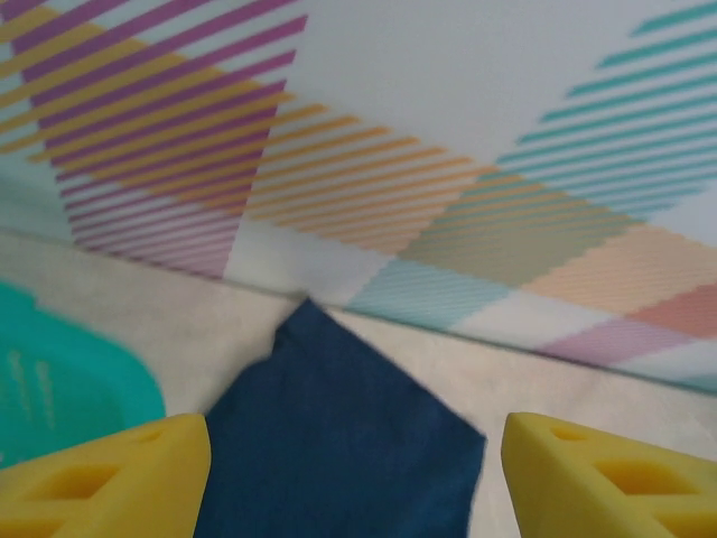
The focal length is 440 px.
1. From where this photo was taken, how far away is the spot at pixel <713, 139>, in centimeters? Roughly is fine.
16 cm
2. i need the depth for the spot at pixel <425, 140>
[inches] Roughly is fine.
7 in
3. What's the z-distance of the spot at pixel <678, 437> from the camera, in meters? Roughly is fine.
0.39 m
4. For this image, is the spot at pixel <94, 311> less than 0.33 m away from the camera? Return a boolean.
true
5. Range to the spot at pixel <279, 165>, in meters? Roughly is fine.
0.19 m
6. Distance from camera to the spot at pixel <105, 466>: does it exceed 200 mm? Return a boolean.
false
